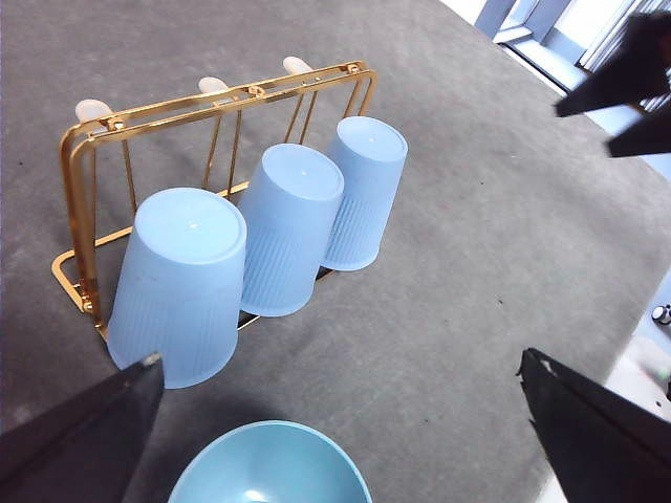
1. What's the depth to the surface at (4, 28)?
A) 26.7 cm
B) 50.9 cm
B)
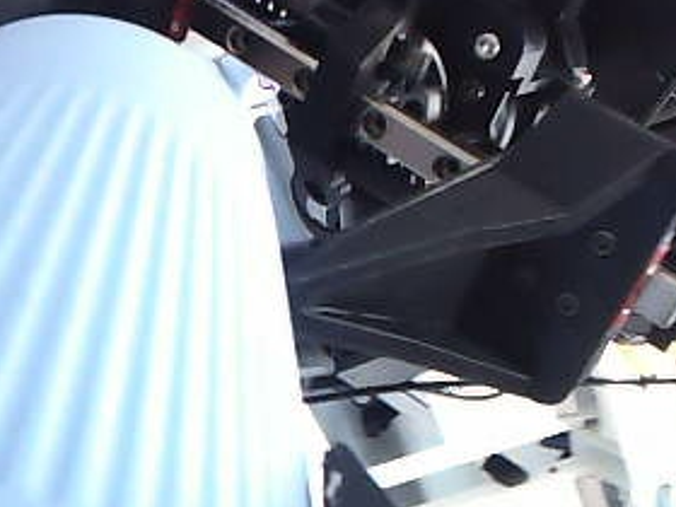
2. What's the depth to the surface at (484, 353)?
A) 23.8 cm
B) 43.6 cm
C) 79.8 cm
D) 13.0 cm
A)
